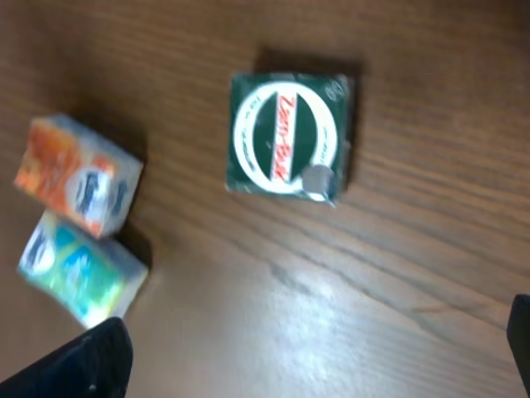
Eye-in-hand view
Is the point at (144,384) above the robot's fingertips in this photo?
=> No
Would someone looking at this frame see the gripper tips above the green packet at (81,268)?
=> No
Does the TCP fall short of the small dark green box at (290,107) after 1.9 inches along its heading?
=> Yes
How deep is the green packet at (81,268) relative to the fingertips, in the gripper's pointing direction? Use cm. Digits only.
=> 12.2
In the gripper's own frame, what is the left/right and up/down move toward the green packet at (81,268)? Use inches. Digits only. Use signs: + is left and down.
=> 5.7, 2.5
